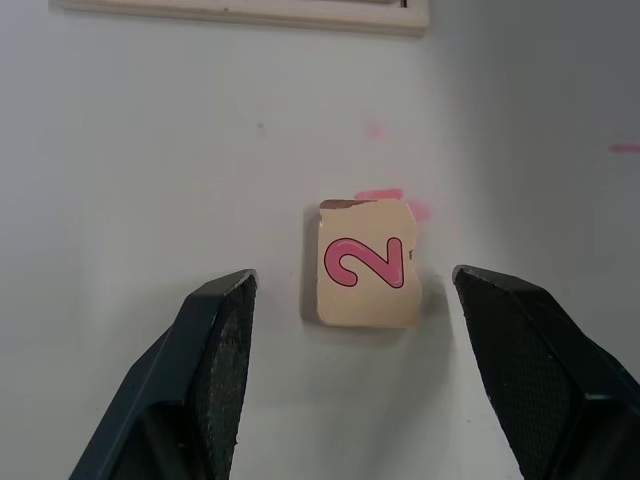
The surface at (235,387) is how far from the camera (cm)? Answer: around 7.4 centimeters
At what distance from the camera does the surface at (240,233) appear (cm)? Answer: around 10.8 centimeters
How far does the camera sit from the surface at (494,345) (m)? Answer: around 0.080 meters
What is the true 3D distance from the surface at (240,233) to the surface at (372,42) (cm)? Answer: around 7.9 centimeters
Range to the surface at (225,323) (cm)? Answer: around 7.1 centimeters
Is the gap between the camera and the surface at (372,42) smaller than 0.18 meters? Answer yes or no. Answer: yes
